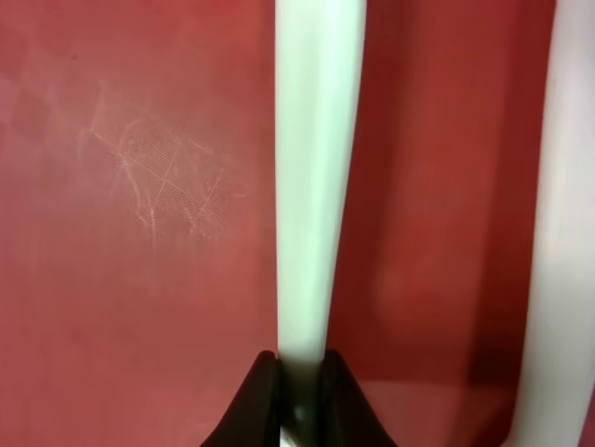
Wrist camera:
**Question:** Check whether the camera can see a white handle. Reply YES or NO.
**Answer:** YES

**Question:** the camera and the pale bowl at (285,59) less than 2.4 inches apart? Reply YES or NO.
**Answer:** I can't find the pale bowl in this picture.

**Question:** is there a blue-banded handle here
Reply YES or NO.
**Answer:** NO

